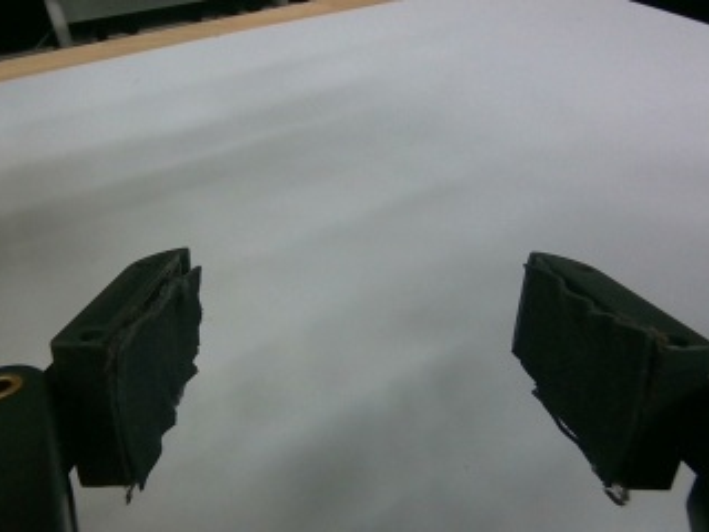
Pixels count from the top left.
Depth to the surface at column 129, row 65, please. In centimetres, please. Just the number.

36.3

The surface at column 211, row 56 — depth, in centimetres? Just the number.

38.1

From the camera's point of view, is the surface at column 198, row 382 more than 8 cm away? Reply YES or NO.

YES

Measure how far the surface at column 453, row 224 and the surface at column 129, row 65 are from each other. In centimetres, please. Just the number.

28.8

